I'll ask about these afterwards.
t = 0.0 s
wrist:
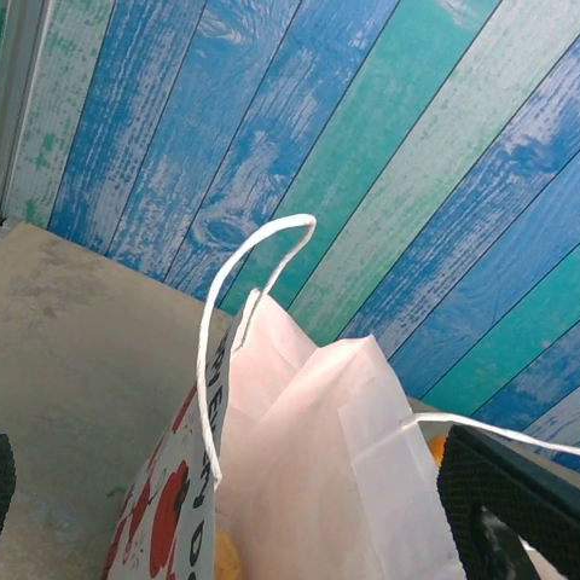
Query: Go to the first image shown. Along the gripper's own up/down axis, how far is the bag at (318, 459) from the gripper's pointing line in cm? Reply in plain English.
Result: Nudge it 17.8 centimeters down.
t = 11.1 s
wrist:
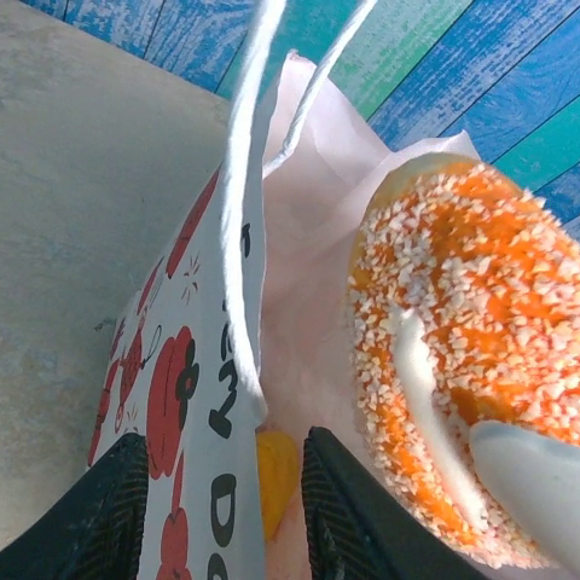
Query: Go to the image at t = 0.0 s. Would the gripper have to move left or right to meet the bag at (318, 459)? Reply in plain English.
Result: Right, I think.
